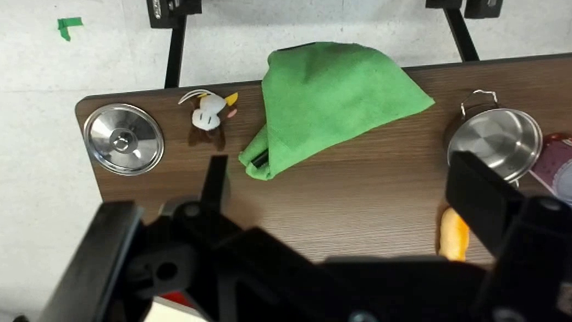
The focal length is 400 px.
**Scanning the image column by column from right to left, which do you reach first, the metal lid @ 124,139 or the plush toy @ 214,108?**
the plush toy

**Scanning the picture right to left like Arabic text, which would you reach first, the metal lid @ 124,139 or the plush toy @ 214,108?**
the plush toy

